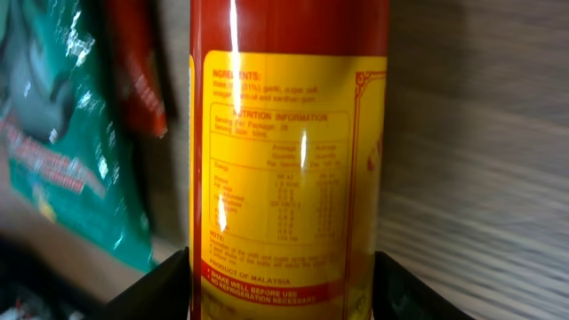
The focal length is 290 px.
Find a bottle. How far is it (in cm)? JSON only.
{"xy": [289, 60], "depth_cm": 6.1}
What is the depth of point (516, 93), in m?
0.074
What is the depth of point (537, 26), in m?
0.067
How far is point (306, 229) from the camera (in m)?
0.067
